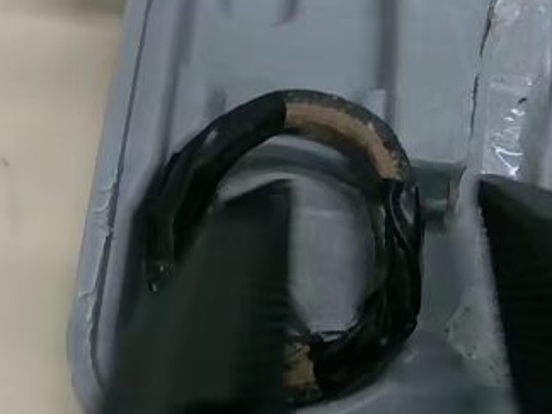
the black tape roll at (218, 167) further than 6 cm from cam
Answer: yes
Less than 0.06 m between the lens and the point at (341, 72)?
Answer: no
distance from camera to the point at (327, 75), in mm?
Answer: 119
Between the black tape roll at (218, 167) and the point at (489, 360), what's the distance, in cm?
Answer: 5.2
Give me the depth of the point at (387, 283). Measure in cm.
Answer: 10.0
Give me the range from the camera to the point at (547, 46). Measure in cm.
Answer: 12.4
